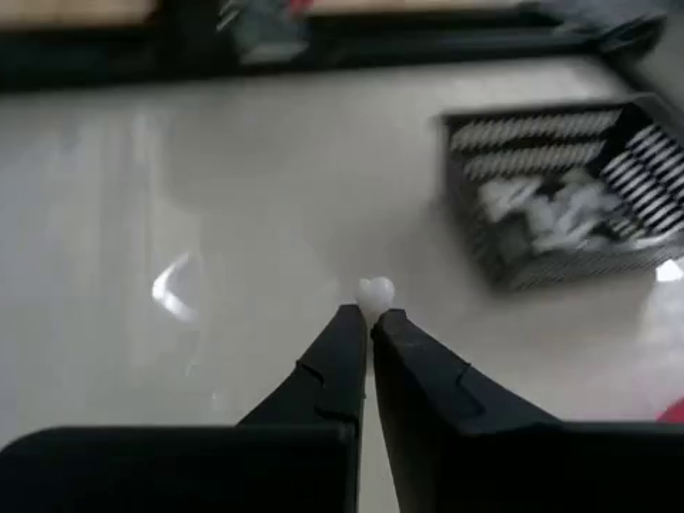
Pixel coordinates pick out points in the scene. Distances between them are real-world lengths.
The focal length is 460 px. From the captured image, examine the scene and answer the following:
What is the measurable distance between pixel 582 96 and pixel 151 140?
34.9 centimetres

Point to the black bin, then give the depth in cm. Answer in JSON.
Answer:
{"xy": [600, 201], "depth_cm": 31.4}

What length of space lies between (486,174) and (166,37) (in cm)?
25.0

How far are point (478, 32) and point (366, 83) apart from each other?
0.420ft

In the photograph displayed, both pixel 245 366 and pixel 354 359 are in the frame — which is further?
pixel 245 366

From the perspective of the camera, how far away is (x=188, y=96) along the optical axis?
13.25 inches

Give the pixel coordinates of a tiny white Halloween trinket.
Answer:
(375, 294)

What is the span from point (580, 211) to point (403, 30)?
0.715 ft

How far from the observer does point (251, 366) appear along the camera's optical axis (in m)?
0.221

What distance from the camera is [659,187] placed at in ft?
0.977

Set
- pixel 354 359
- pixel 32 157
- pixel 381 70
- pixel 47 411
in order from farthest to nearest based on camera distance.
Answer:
pixel 381 70 > pixel 32 157 > pixel 47 411 > pixel 354 359

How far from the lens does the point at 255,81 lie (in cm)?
35.6

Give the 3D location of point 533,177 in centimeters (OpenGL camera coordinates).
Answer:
(13.0, 5.4, -31.6)

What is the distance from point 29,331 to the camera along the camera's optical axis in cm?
21.8

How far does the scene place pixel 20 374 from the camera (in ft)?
0.674

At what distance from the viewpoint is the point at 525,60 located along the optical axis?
1.381 ft

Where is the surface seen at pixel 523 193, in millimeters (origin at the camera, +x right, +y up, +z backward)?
(119, 42, -306)

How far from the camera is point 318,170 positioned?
306mm

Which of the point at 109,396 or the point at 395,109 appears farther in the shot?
the point at 395,109
